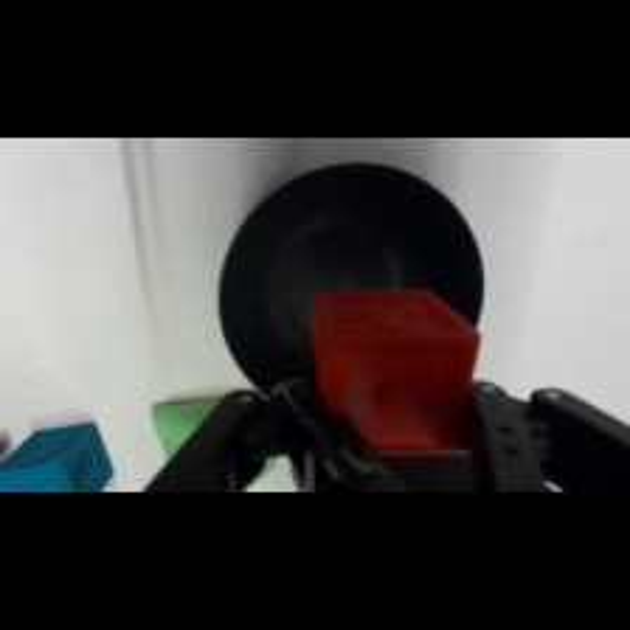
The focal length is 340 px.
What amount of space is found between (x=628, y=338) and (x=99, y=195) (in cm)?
45.9

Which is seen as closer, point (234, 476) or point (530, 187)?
point (234, 476)

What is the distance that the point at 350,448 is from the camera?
0.281 ft

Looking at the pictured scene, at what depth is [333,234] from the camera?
26.0 centimetres

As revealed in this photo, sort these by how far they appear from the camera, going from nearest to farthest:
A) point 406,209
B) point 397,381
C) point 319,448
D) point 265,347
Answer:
point 319,448
point 397,381
point 406,209
point 265,347

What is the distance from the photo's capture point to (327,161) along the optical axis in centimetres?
25.0

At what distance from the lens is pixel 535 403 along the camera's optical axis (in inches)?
4.58

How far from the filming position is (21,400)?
0.288 m

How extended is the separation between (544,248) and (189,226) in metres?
0.284

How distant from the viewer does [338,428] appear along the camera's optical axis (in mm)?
93

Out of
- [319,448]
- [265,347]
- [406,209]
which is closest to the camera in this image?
[319,448]

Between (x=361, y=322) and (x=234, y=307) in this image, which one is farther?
(x=234, y=307)

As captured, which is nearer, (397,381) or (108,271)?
(397,381)

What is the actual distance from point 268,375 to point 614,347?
0.315 m

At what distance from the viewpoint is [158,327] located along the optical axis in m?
0.278

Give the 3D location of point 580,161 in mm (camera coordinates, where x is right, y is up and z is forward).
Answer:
(205, 118, 263)

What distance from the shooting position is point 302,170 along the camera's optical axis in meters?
0.251

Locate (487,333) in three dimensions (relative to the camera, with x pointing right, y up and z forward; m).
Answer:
(0.152, -0.016, 0.299)

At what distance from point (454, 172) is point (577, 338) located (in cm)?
19.0

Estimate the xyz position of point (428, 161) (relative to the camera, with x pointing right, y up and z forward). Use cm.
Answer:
(8.5, 11.5, 25.5)

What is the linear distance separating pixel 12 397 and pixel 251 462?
294mm

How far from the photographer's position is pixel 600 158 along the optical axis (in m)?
0.263

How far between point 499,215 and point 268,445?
0.256 metres
